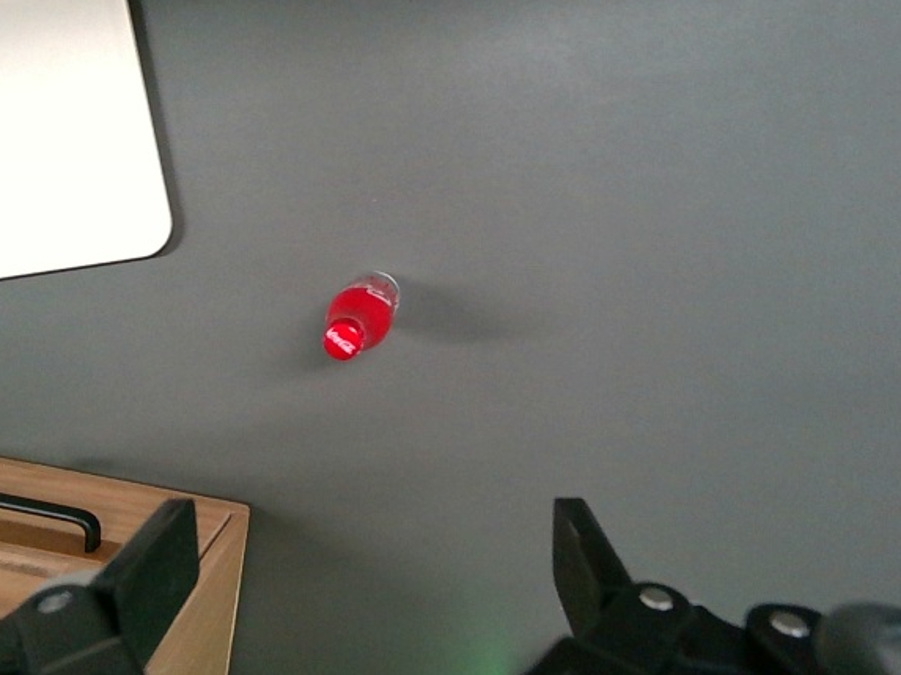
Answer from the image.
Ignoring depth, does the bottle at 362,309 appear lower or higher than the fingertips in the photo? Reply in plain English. The bottle at 362,309 is higher in the photo.
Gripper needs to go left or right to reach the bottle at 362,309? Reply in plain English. In this image, the bottle at 362,309 sits on the gripper's left.
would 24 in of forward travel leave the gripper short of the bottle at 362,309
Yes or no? No.
